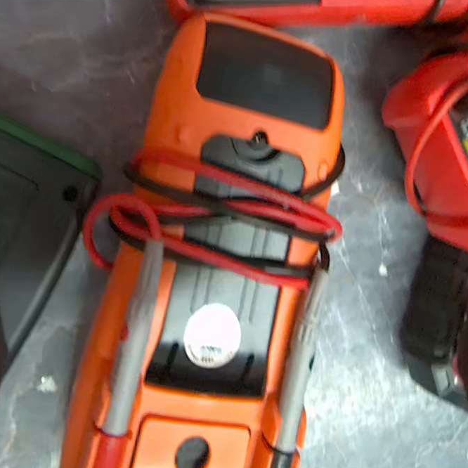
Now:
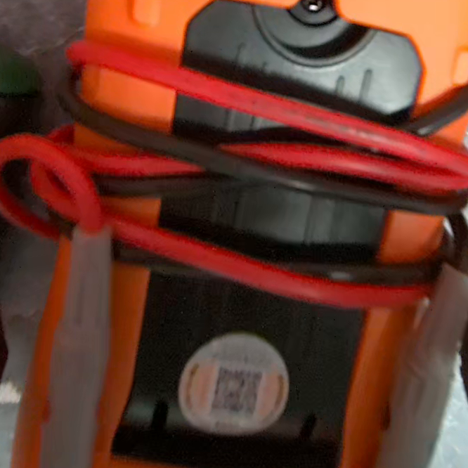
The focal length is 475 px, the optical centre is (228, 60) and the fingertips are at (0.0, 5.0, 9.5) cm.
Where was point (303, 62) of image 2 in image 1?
[252, 165]
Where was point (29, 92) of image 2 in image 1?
[99, 176]
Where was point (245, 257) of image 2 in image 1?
[224, 257]
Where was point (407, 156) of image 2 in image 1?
[300, 211]
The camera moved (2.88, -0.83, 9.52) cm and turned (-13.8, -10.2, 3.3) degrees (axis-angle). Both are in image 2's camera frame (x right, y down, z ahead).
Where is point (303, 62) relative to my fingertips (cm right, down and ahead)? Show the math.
In image 1: (252, 165)
Lens distortion: small
With the camera's turn undone = (252, 165) rotated by (13.8, 10.2, -3.3) degrees = (340, 46)
Disparity in x = 340 − 303 = 37 px
Pixels from centre = 340 − 228 = 112 px
Depth = (focal length × move right − pixels from centre × move ahead) ÷ disparity = (475 × 2.88 − 112 × 9.52) ÷ 37 = (1368 − 1066.24) ÷ 37 = 301.76 ÷ 37 = 8.2 cm
Right of the camera = (x − centre x) × depth ÷ focal length = (303 − 228) × 8.2 ÷ 475 = 1.3 cm
Down from the camera = (y − centre y) × depth ÷ focal length = (62 − 60) × 8.2 ÷ 475 = 0.0 cm
Offset = (right, down, depth) − fingertips = (1.3, 0.0, 8.2) − (0.0, 5.0, 9.5) = (1.3, -5.0, -1.3) cm
Would closing now pinch that exact spot? no
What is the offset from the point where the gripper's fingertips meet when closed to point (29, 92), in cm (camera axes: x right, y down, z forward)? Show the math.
In image 1: (99, 176)
Lens distortion: small
With the camera's turn undone = (99, 176) rotated by (13.8, 10.2, -3.3) degrees = (192, 62)
Disparity in x = 192 − 29 = 163 px
Pixels from centre = 192 − 228 = -36 px
Depth = (focal length × move right − pixels from centre × move ahead) ÷ disparity = (475 × 2.88 − (-36) × 9.52) ÷ 163 = (1368 − (-342.72)) ÷ 163 = 1710.72 ÷ 163 = 10.5 cm
Right of the camera = (x − centre x) × depth ÷ focal length = (29 − 228) × 10.5 ÷ 475 = -4.4 cm
Down from the camera = (y − centre y) × depth ÷ focal length = (92 − 60) × 10.5 ÷ 475 = 0.7 cm
Offset = (right, down, depth) − fingertips = (-4.4, 0.7, 10.5) − (0.0, 5.0, 9.5) = (-4.4, -4.3, 1.0) cm
Would closing now pinch that exact spot? no
